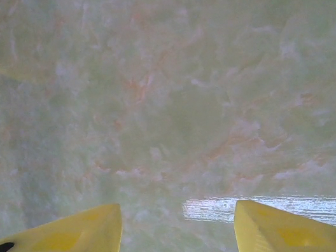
Taking depth into account, the worktop at <172, 89> and pixel <100, 223> are 7 in apart.
Taking depth into account, pixel <181, 61> and pixel <56, 130> are 8 in apart.
Taking depth into account, pixel <27, 215> and pixel <43, 158> are 5 in apart.
Taking depth into account, pixel <268, 153> and pixel <152, 169> are 5 in apart.
The worktop at <172, 89> is at a depth of 9 in.
From where the picture was taken, pixel <152, 169> is about 11 in away.
In the comparison between pixel <100, 223> and pixel <56, 130>, the closer to the camera is pixel <100, 223>.
From the lens, pixel <181, 61> is about 9 in away.
